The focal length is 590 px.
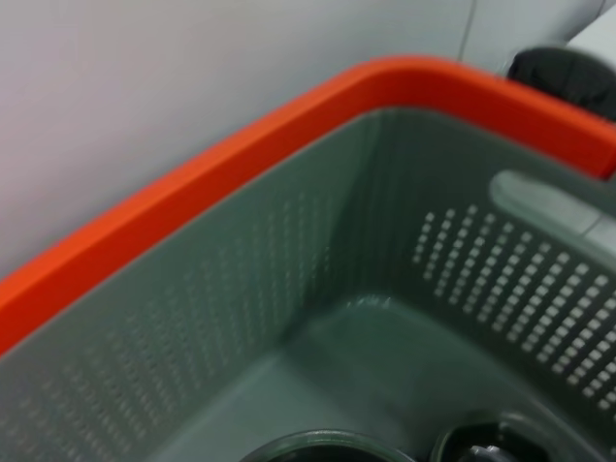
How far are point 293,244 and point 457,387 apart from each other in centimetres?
14.8

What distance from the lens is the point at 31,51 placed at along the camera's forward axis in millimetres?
194

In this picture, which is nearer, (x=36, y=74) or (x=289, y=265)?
(x=36, y=74)

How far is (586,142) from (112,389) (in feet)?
0.775

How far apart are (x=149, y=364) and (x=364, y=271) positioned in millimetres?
161

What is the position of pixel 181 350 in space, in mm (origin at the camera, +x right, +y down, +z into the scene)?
(-63, 60, 296)

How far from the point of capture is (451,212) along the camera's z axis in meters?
0.327

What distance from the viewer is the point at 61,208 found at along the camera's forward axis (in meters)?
0.242

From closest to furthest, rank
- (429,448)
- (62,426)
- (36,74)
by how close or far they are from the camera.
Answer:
(36,74), (62,426), (429,448)

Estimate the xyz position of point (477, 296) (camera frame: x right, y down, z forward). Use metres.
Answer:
(0.102, 0.040, 0.358)

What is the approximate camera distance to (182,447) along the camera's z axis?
0.348 meters

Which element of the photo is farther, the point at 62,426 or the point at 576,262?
the point at 576,262

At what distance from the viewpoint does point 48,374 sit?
22.9cm

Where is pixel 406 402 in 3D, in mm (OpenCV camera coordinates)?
(61, 107, 368)

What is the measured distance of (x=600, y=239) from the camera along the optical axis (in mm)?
298

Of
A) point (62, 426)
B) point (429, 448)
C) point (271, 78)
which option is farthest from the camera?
point (429, 448)

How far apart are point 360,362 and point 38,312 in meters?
0.226

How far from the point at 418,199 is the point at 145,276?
162 millimetres

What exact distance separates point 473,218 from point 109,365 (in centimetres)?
19.8

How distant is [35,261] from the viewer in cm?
20.2

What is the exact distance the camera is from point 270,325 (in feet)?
1.180

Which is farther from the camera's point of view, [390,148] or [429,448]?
[429,448]

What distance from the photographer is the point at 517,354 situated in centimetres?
36.7
